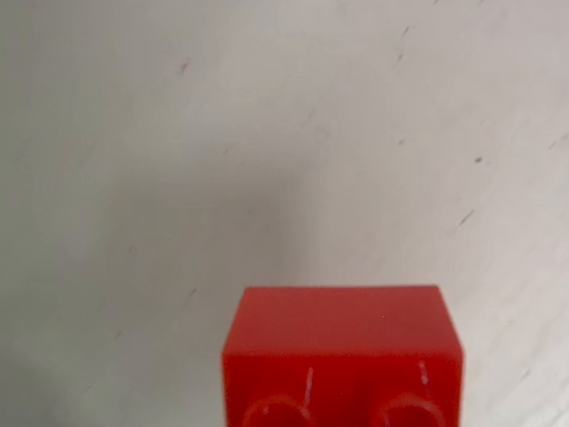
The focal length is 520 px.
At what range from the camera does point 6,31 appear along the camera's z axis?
14.8 centimetres

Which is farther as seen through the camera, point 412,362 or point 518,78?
point 518,78

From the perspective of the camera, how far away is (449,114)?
12.0 centimetres

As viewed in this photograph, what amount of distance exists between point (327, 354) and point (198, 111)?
0.083 meters

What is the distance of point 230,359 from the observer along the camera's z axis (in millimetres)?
74

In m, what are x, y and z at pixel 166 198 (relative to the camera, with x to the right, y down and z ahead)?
(-0.030, -0.004, 0.143)

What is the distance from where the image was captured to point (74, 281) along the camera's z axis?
0.507 feet

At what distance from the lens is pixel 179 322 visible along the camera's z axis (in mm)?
148

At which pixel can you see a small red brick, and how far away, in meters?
(341, 374), 0.072 meters

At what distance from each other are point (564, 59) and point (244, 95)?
0.077 m

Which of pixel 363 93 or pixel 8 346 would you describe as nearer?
pixel 363 93

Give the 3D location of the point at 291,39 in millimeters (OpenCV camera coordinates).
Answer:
(2, -40, 128)

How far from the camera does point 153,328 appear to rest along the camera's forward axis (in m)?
0.151

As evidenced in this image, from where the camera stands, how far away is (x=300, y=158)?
132 millimetres

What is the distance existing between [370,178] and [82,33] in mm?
83

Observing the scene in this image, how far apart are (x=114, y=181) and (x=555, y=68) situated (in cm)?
11.4

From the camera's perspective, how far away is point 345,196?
0.427 ft
